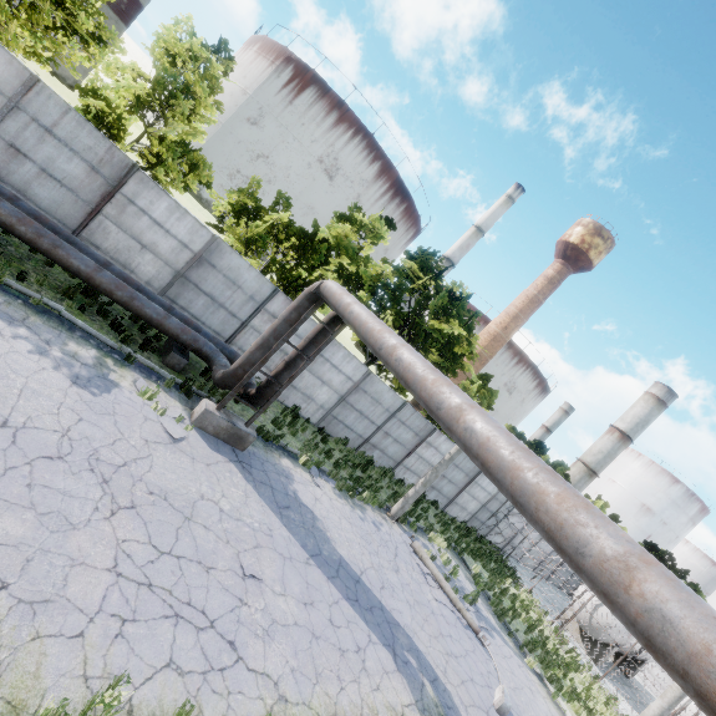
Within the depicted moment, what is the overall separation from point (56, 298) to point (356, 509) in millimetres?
11337

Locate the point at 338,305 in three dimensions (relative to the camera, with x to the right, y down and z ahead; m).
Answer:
(-0.45, -1.22, 9.27)

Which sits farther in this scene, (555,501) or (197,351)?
(197,351)

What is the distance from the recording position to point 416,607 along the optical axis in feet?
40.2

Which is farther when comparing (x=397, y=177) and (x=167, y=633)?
(x=397, y=177)

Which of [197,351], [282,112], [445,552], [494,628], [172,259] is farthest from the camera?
[282,112]

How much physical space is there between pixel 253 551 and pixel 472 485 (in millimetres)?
19633

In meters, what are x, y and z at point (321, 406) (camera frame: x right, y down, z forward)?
(-1.65, 2.25, 18.65)

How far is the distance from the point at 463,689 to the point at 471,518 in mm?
16990

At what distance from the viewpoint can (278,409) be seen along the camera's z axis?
16979mm

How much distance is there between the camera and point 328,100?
69.9 metres

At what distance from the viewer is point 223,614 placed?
6.80 meters

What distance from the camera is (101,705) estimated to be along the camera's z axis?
182 inches

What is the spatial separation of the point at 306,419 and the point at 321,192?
211 feet

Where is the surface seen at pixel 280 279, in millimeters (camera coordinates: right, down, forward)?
(-3269, -3357, 17116)

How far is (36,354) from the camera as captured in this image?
27.6ft

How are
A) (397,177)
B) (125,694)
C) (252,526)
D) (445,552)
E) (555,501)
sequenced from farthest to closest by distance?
1. (397,177)
2. (445,552)
3. (252,526)
4. (125,694)
5. (555,501)

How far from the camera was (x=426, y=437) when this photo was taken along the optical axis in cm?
2173

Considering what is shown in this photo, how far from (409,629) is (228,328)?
38.2ft

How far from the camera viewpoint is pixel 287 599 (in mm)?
8222

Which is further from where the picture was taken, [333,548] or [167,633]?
[333,548]

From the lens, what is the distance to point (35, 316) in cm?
937

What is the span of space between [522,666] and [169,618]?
582 inches
